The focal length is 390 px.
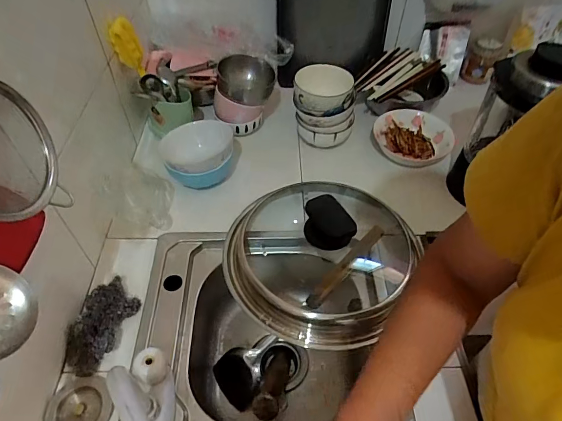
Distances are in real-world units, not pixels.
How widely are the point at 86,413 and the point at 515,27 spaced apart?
1.22m

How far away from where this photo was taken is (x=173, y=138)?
77.7 cm

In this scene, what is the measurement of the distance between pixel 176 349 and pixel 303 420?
0.26m

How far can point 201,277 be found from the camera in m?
0.69

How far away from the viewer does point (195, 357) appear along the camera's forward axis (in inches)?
28.36

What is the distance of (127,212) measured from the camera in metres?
0.70

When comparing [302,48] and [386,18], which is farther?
[302,48]

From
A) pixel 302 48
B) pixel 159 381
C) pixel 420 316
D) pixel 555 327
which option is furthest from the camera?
pixel 302 48

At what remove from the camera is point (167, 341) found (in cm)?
69.7

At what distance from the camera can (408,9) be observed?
0.98m

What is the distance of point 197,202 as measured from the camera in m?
0.80

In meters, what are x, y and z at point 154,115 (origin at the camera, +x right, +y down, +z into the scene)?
(-0.275, -0.208, 0.852)

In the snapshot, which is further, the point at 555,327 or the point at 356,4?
the point at 356,4

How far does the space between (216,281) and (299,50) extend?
0.67 metres

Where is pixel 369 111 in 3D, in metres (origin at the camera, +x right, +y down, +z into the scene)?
(0.227, -0.253, 1.002)

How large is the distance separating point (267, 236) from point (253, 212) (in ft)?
0.17

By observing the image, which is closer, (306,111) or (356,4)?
(306,111)

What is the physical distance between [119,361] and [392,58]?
90.7cm

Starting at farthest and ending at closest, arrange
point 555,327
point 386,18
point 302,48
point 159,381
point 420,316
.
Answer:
point 302,48 → point 386,18 → point 159,381 → point 420,316 → point 555,327

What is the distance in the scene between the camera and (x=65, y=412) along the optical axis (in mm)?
521

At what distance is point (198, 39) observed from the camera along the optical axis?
0.90 m

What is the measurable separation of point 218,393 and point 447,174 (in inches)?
24.75

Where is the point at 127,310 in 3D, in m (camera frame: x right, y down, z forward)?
(-0.241, 0.157, 0.611)
